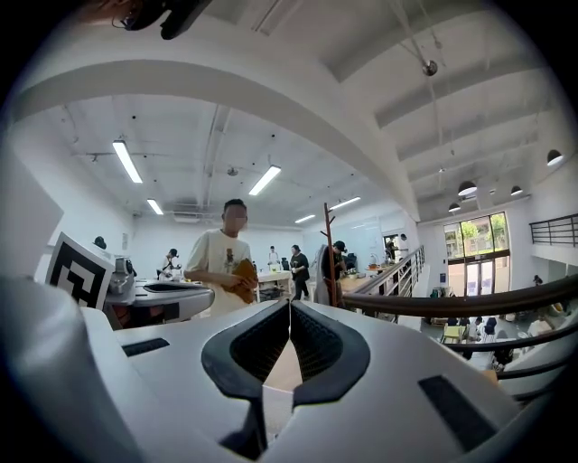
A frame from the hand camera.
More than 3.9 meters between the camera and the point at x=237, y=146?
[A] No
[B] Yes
[A] No
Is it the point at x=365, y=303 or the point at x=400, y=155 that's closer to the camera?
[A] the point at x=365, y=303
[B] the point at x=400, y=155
[A] the point at x=365, y=303
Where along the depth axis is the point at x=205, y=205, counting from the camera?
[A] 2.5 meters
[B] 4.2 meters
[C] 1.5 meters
[B] 4.2 meters
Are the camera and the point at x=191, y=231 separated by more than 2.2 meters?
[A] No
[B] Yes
[B] Yes
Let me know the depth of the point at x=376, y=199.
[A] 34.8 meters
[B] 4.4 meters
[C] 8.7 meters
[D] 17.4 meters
[B] 4.4 meters
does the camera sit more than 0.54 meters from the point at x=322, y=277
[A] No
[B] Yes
[B] Yes
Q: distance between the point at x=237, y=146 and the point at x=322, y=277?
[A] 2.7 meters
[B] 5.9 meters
[A] 2.7 meters
